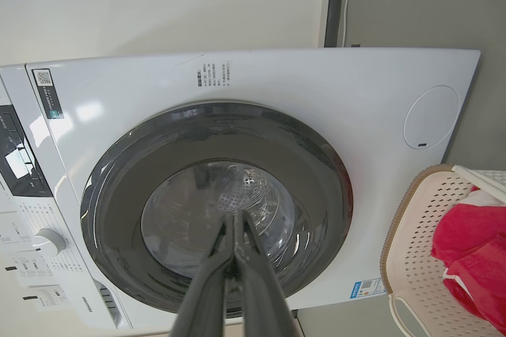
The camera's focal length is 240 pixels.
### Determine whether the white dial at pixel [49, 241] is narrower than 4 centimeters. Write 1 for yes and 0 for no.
0

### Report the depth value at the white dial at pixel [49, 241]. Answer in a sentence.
The scene depth at the white dial at pixel [49, 241] is 45.8 centimeters.

